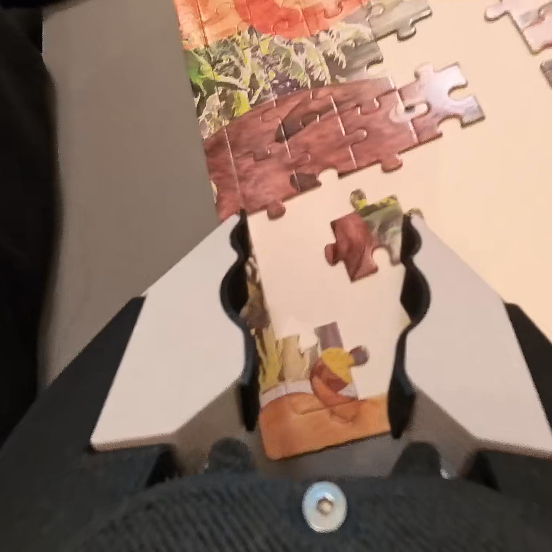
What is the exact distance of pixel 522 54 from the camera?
6.05 inches

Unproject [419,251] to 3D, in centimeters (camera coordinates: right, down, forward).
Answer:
(4.2, -0.7, 10.2)

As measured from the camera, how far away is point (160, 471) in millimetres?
65

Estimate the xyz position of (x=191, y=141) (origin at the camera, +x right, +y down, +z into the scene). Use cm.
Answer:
(-4.7, -8.0, 22.3)

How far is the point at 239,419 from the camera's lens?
0.08 meters

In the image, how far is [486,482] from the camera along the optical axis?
0.193ft

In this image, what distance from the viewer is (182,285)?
0.10 meters

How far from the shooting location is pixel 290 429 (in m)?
0.17

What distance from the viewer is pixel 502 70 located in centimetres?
15.6

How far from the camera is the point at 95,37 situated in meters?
0.28

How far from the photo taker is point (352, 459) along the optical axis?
0.519 feet

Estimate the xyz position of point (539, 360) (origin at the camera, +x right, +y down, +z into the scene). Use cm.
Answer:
(5.4, 1.7, 7.0)
